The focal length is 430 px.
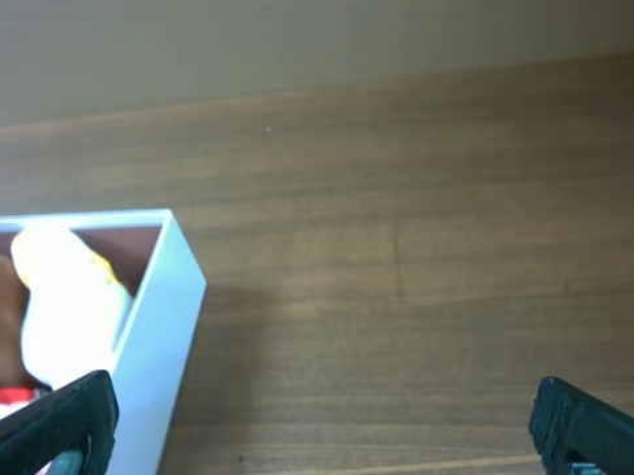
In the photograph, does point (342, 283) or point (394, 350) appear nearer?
point (394, 350)

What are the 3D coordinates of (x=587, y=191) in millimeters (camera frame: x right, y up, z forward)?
(274, 46, 422)

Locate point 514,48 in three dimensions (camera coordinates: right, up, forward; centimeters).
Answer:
(27.4, 26.2, 57.9)

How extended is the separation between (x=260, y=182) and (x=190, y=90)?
22.5 centimetres

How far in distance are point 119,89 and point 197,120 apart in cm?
12.4

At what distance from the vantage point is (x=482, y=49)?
0.579 m

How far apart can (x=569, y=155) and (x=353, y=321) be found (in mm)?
319

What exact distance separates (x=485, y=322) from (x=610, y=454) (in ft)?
0.926

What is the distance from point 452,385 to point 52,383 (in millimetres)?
279

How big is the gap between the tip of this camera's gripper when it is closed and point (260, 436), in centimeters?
23.1

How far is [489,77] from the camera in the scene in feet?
1.949

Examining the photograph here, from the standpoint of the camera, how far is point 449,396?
300 millimetres

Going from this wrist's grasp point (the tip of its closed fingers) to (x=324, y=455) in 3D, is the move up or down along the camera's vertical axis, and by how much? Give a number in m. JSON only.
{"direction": "down", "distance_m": 0.111}

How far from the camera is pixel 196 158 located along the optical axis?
532 millimetres

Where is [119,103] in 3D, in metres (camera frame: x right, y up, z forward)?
(-0.284, 0.193, 0.624)

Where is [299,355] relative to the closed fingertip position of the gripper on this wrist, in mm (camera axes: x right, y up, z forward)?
(-17, -58, 241)

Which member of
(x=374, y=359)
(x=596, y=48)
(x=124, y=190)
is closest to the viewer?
(x=374, y=359)

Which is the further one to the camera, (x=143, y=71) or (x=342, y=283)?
(x=143, y=71)

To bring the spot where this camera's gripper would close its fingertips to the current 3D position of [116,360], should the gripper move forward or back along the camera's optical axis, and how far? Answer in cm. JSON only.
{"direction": "forward", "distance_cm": 15.2}

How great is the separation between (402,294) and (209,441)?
18.6 centimetres

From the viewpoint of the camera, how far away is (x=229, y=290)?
387mm

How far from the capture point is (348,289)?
37.3cm

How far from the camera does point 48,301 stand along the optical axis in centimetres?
30.5

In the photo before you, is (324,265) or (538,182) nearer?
(324,265)

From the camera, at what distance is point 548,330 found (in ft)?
1.069

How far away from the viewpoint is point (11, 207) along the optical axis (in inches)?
19.84

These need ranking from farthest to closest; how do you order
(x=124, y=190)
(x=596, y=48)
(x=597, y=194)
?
(x=596, y=48), (x=124, y=190), (x=597, y=194)
